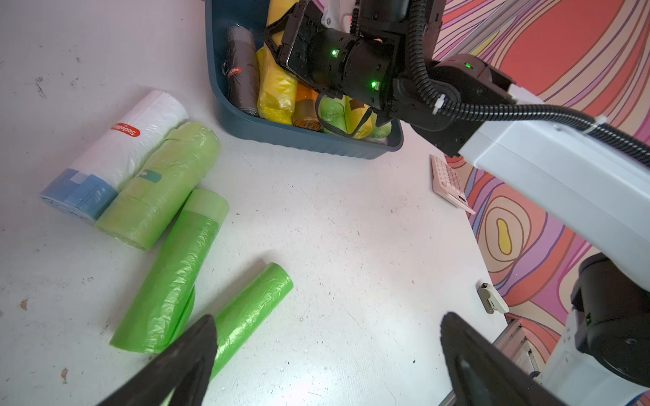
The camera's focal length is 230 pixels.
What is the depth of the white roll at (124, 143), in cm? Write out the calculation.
Physical span: about 14.6 cm
Edge pixels: (65, 210), (169, 94)
Apparent span = sqrt((169 - 65)^2 + (210 - 94)^2) = 156 px
Depth = focal length * physical span / apparent span = 230 * 14.6 / 156 = 21.5 cm
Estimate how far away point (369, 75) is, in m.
0.227
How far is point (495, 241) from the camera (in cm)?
65.1
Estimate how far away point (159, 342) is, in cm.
19.4
